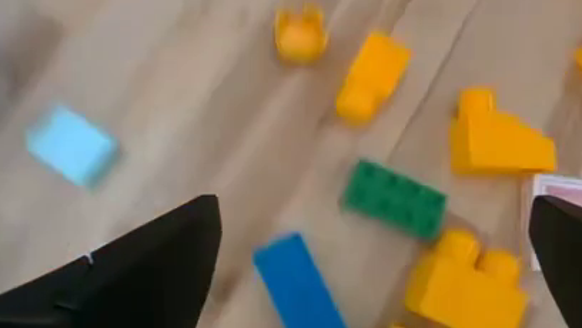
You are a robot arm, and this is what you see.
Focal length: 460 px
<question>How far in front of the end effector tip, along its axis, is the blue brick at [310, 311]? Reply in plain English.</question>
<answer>Around 0.129 m to go.</answer>
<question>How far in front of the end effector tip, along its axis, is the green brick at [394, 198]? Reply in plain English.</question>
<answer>Around 0.167 m to go.</answer>
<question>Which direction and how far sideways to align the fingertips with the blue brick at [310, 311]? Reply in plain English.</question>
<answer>Something like 0.028 m to the left.</answer>
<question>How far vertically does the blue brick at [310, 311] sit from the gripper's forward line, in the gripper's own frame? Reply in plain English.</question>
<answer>0.137 m down.</answer>
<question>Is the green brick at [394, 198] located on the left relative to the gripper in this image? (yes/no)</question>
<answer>no</answer>
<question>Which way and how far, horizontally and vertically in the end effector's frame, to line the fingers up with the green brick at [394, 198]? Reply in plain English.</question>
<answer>You'd move 0.024 m to the right and 0.081 m down.</answer>
